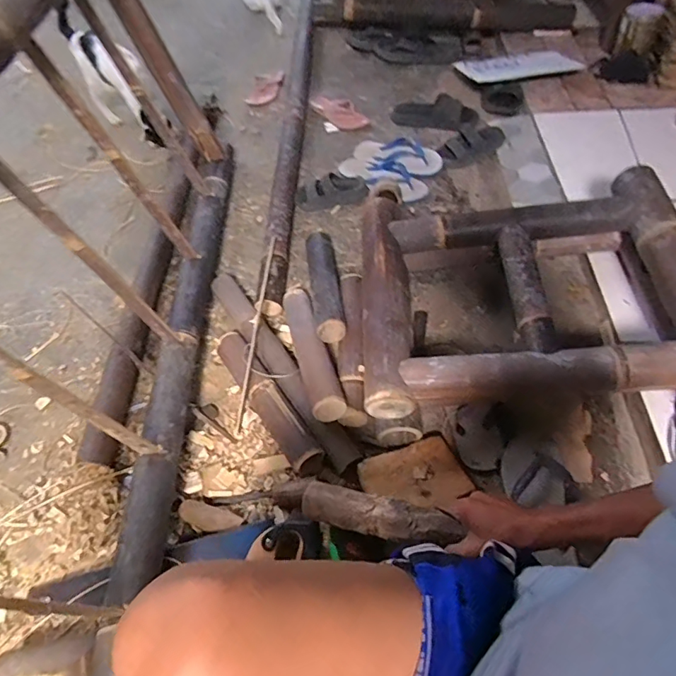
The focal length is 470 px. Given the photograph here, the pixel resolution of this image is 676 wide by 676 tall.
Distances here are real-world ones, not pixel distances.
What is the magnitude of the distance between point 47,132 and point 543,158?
141.8cm

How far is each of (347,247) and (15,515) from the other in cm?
84.9

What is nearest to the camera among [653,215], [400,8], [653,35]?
[653,215]

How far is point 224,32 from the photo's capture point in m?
1.648

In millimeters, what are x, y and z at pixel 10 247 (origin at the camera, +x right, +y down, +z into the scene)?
(-833, -230, 1197)

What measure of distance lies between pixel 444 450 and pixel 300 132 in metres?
0.996

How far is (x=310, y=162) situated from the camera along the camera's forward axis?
4.461ft

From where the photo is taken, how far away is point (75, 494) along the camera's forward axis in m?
0.833

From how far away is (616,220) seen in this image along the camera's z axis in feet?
2.905

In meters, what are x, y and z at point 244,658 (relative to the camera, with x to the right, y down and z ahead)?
(-0.059, 0.201, 0.294)

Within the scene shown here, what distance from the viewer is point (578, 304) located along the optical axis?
98.4cm

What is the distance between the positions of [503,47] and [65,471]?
1.677m

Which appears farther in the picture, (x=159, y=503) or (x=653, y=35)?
(x=653, y=35)

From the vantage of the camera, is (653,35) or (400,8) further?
(400,8)

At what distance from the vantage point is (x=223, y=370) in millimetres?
965

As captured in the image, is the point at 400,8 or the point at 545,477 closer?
the point at 545,477

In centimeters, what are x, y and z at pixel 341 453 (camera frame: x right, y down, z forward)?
(0.6, 20.1, 81.8)

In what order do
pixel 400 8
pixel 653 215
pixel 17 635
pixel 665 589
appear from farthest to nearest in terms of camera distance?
pixel 400 8 > pixel 653 215 > pixel 17 635 > pixel 665 589

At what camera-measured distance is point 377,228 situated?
3.118ft

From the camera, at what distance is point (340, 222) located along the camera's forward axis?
118.3 centimetres

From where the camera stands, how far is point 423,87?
148.5 centimetres

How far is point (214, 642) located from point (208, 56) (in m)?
1.762

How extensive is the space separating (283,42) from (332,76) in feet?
0.799
